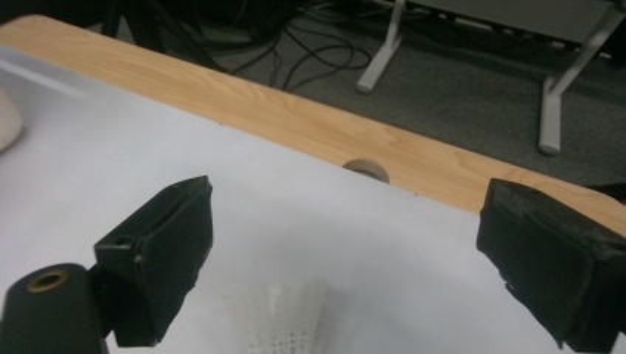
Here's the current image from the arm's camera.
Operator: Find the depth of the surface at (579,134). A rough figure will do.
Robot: Approx. 133 cm.
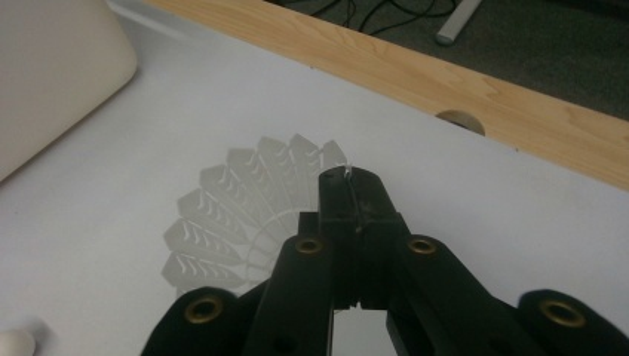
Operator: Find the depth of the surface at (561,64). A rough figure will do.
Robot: Approx. 119 cm.
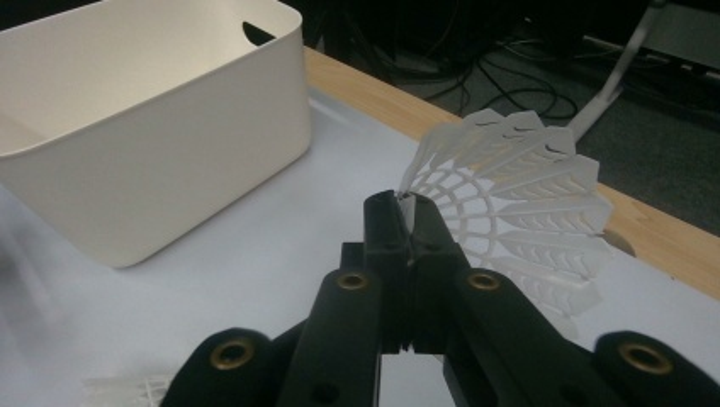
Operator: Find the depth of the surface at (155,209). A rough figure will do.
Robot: Approx. 30 cm.
